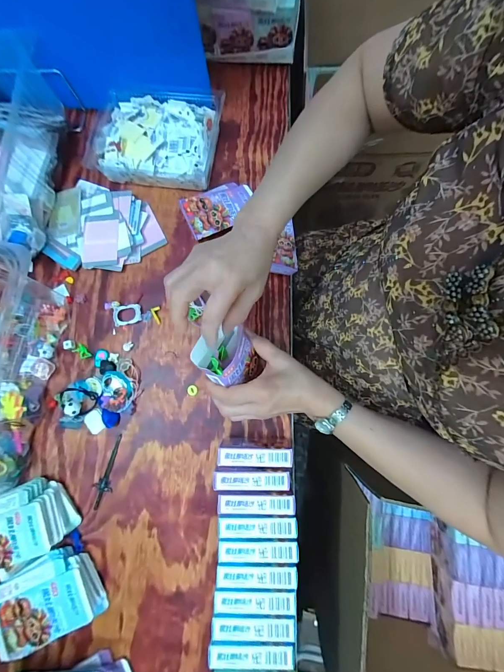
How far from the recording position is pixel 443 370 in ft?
0.75

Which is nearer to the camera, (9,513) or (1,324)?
(9,513)

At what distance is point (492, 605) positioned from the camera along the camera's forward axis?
2.071 feet

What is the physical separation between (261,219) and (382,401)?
28.5cm

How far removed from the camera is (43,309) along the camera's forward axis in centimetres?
49.3

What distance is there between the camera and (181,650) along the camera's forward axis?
16.94 inches

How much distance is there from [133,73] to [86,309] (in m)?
0.44

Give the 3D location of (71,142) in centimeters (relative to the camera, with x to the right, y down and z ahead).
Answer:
(-34.7, -37.4, 55.6)

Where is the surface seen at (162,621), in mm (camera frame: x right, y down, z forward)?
(-117, 370, 432)

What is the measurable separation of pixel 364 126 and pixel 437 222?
0.15 metres

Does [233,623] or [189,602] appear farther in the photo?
[189,602]

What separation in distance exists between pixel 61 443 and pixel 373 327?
47.8 cm

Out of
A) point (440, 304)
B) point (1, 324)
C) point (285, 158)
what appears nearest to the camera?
point (440, 304)

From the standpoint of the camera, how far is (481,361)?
0.20 metres

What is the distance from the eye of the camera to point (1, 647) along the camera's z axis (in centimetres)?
41.9

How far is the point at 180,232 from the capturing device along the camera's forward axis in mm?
508

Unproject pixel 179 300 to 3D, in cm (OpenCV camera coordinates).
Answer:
(-6.9, -3.5, 28.9)

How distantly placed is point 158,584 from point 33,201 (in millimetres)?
605

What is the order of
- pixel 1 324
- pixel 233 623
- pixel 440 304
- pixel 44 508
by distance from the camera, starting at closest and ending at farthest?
1. pixel 440 304
2. pixel 233 623
3. pixel 44 508
4. pixel 1 324

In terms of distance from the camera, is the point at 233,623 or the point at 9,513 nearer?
the point at 233,623

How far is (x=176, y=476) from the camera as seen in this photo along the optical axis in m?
0.46

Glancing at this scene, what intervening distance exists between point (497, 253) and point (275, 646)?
44.8 cm

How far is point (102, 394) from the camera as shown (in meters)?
0.47
